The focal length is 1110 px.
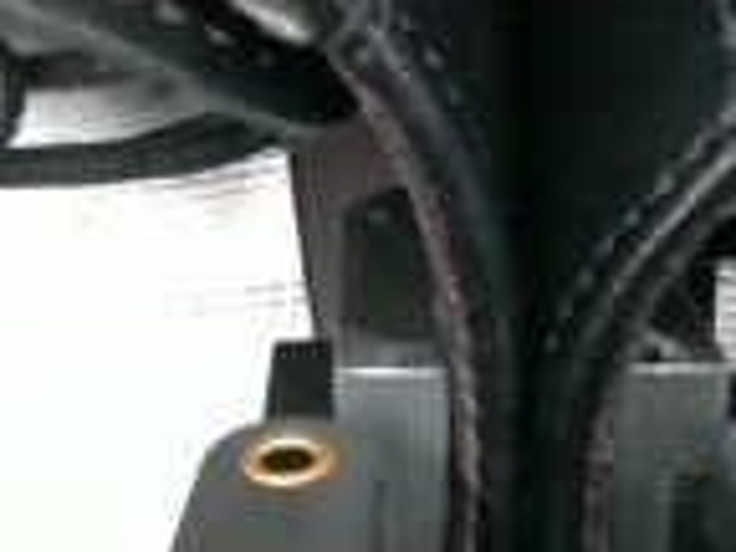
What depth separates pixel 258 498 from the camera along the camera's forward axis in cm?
7.1

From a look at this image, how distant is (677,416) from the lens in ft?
0.26

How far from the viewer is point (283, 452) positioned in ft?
0.25

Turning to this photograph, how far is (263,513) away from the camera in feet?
0.23

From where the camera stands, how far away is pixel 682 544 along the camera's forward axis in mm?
80

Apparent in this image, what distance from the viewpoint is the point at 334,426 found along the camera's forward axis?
7.8 centimetres

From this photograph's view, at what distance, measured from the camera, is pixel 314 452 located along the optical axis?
0.08 meters
